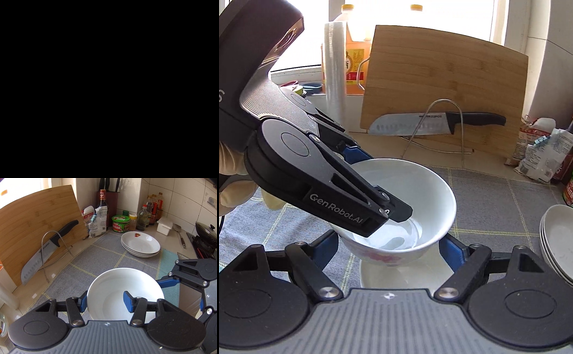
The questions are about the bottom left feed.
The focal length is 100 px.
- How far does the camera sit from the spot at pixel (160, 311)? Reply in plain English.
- About 0.070 m.
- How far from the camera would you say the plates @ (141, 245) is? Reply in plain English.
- 0.440 m.
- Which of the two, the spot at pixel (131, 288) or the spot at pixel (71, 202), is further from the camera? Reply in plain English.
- The spot at pixel (71, 202) lies farther out.
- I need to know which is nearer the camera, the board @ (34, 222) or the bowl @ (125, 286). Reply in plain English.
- The bowl is nearer.
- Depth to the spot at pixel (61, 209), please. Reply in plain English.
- 0.297 m or so.
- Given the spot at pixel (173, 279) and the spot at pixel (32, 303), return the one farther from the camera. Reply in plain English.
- The spot at pixel (32, 303) is the farther one.
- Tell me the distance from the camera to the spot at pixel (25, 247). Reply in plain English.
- Its depth is about 0.228 m.
